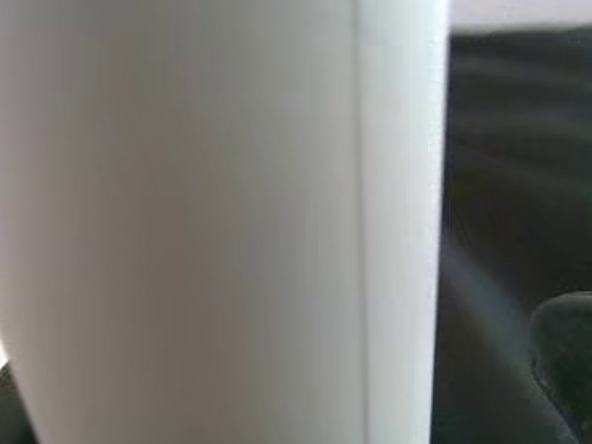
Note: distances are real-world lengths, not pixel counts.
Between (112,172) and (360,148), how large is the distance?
0.066 feet

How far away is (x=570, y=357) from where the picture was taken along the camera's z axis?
8.3 cm

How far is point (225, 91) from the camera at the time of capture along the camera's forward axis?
0.047m

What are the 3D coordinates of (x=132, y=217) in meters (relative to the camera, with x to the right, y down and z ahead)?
(-0.012, 0.000, 0.049)

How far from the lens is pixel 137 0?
1.72 inches

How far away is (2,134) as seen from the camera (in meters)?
0.050

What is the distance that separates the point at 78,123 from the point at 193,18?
1.1 cm

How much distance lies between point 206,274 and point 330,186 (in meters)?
0.012

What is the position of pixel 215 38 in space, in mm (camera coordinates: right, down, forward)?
(-6, -13, 46)

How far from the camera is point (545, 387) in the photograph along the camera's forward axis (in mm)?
91

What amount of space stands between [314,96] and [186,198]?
12 mm

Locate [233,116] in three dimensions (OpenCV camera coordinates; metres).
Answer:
(-0.005, -0.008, 0.048)

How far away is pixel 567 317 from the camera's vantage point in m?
0.085

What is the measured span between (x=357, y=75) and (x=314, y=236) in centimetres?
1.3

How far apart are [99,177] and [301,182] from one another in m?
0.015

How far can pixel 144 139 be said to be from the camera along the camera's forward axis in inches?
1.85

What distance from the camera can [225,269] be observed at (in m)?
0.051

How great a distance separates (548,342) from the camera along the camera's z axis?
0.290 feet
